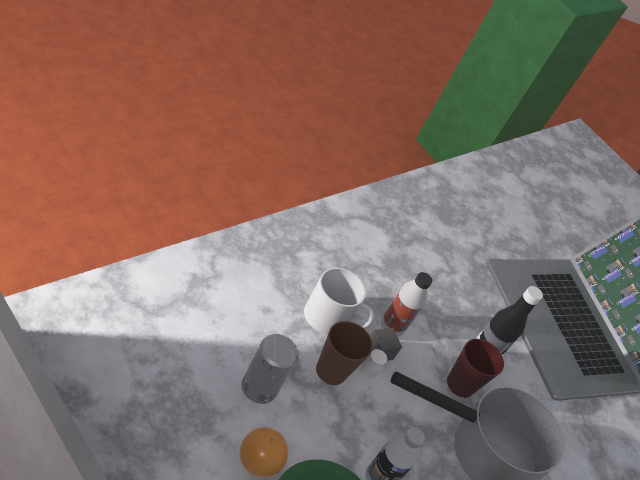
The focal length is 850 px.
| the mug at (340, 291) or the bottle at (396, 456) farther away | mug |
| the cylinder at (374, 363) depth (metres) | 1.54 |
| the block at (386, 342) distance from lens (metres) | 1.58 |
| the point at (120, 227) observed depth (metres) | 2.56 |
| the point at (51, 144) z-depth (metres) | 2.69 |
